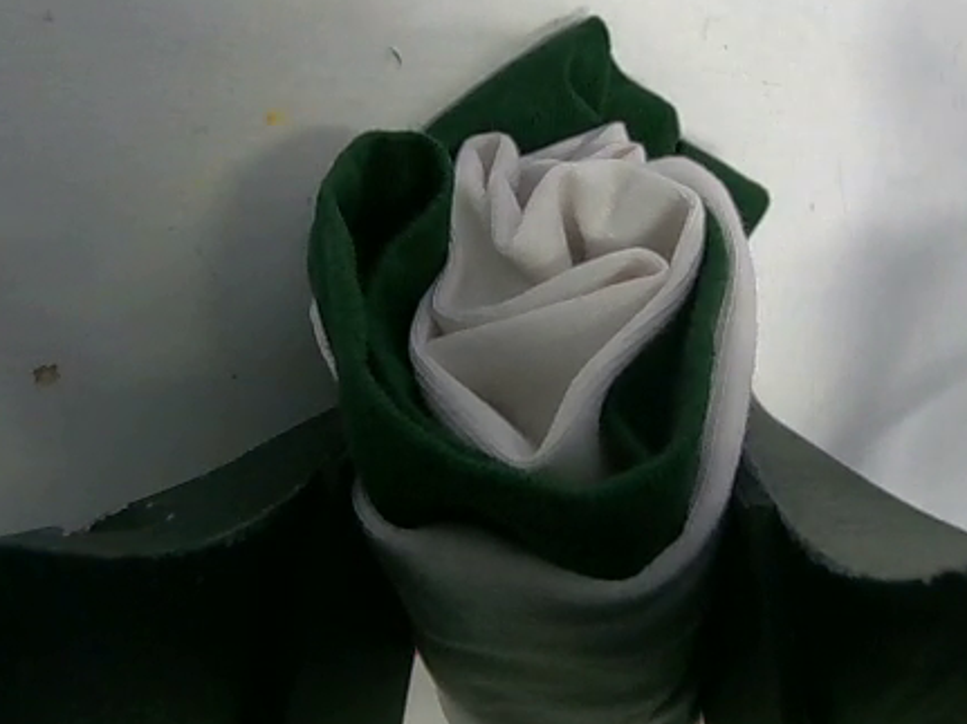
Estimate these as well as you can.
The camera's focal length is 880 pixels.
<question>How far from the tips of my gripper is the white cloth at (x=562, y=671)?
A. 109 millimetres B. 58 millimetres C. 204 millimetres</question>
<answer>B</answer>
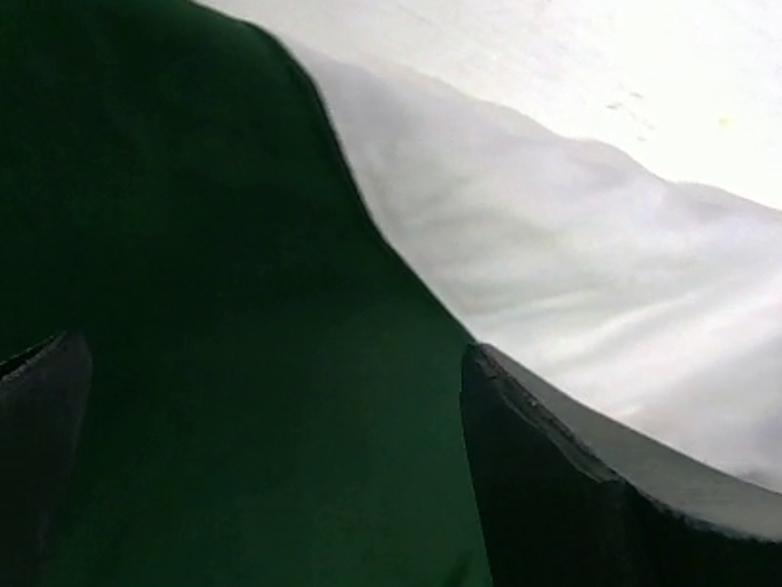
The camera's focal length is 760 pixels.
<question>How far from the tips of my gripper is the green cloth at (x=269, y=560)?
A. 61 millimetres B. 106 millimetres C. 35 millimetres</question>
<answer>B</answer>
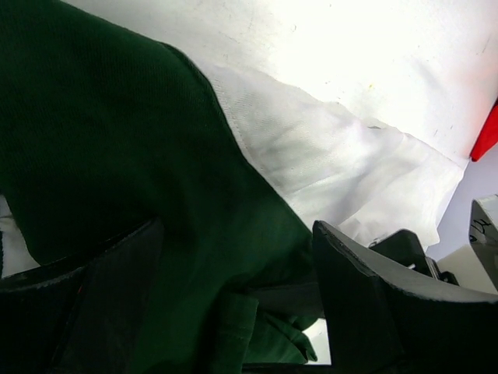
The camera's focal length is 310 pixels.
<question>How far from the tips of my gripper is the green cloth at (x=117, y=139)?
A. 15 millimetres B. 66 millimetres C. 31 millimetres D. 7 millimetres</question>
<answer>B</answer>
